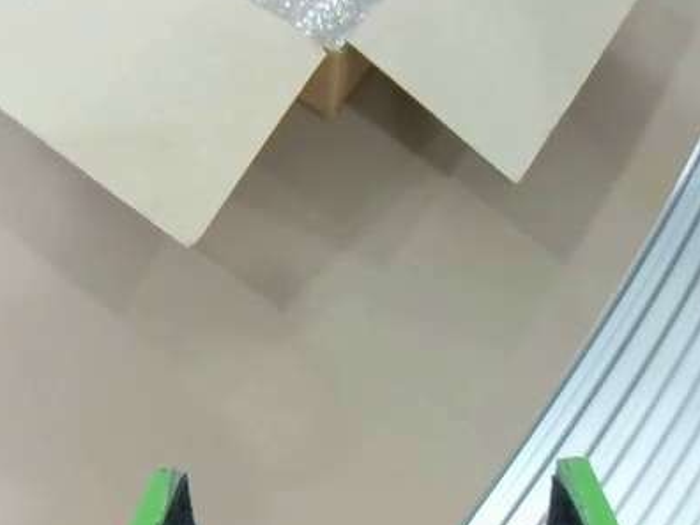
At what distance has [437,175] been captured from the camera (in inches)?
16.50

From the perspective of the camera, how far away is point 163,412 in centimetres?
38.5

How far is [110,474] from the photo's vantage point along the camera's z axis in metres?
0.376

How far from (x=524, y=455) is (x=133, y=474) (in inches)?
13.11

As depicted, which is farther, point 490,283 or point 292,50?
point 490,283

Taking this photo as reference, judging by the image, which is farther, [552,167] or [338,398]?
[552,167]

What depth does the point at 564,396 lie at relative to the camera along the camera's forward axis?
0.544 metres

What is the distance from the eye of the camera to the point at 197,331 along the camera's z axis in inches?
15.53

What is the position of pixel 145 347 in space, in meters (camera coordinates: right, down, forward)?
(-0.130, 0.053, 0.391)

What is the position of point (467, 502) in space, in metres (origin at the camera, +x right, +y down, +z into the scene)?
(0.075, 0.153, 0.386)

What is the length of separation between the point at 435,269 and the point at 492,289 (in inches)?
1.55

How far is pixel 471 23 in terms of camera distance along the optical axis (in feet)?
1.081

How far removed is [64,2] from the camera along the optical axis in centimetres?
33.1

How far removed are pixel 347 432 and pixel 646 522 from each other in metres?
0.343

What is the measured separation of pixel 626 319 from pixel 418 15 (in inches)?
14.72

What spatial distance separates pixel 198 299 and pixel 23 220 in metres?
0.137

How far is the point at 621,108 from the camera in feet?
1.429

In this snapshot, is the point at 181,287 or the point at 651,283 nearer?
the point at 181,287

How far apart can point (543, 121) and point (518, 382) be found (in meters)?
0.168

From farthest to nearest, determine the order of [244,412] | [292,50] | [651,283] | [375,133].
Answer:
1. [651,283]
2. [375,133]
3. [244,412]
4. [292,50]

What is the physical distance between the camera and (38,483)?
1.219ft

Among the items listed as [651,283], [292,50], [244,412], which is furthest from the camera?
[651,283]

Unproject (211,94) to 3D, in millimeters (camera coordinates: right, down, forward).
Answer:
(-73, -89, 327)
